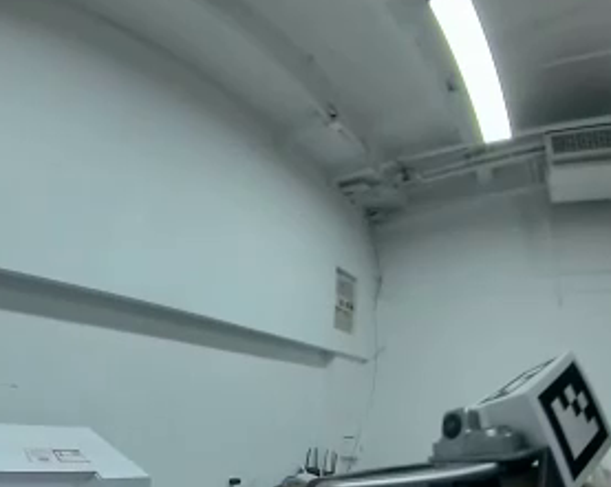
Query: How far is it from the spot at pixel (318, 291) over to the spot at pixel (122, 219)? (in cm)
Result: 180 cm
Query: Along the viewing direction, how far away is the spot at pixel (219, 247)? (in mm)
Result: 2022 mm
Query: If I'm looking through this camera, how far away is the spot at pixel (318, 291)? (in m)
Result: 2.90 m
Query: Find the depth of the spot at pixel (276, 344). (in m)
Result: 2.49 m
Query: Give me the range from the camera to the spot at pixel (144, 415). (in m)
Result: 1.46 m
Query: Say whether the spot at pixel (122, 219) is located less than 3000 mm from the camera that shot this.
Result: yes
